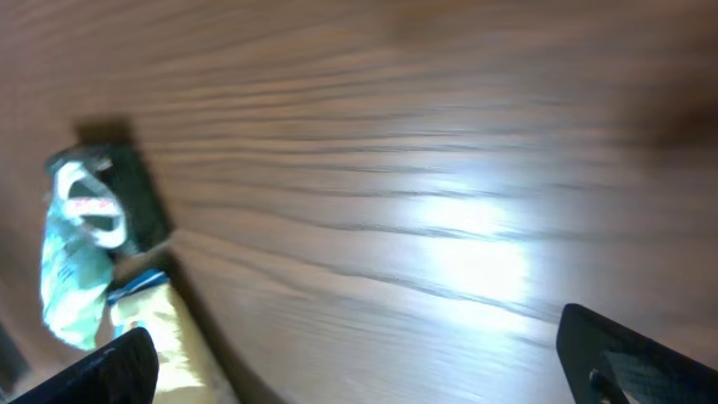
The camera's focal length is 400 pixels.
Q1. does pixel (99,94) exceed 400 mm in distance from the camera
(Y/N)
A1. N

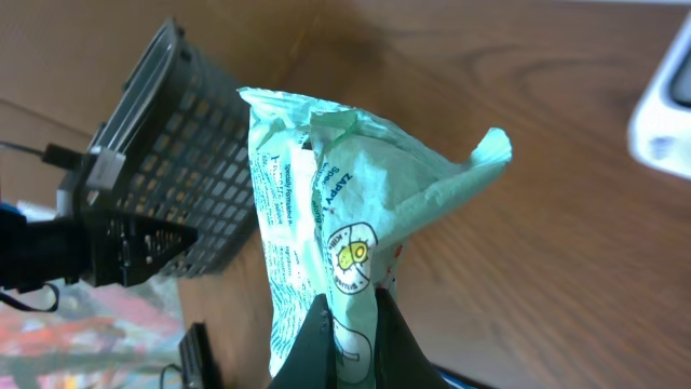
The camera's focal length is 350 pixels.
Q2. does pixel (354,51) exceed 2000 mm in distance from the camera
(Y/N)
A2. N

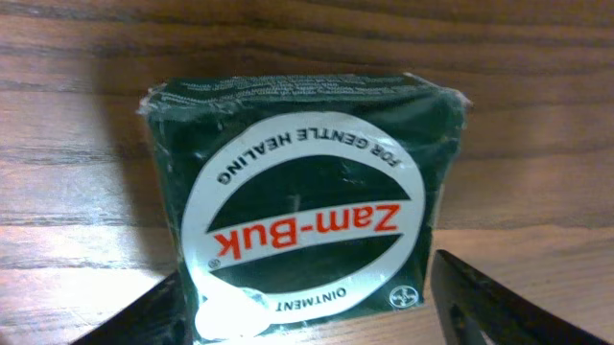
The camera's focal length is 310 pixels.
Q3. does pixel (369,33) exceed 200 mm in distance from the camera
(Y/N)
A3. N

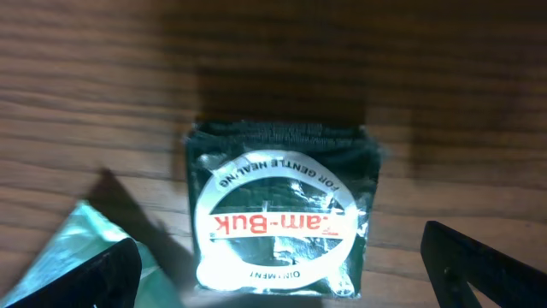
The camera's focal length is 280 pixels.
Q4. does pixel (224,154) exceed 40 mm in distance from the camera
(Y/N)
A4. Y

